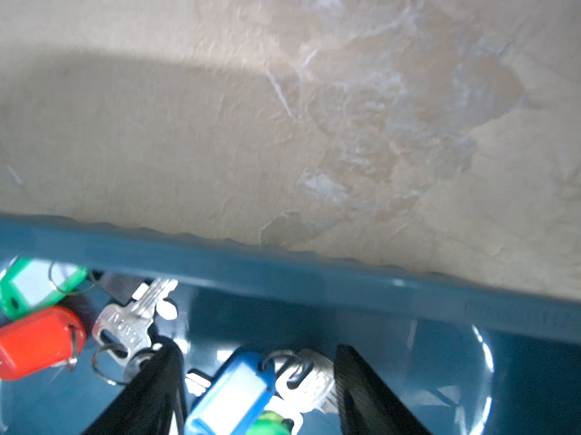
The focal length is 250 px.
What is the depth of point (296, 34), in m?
0.098
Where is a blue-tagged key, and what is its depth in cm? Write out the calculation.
Location: (232, 397)
Endpoints: (207, 388), (253, 422)
Size in pixels = sqrt((253 - 207)^2 + (422 - 388)^2) = 57 px
Real size: about 2.2 cm
Depth = focal length * real size / size in pixels = 250 * 2.2 / 57 = 9.6 cm
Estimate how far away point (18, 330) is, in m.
0.103
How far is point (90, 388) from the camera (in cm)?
11.4
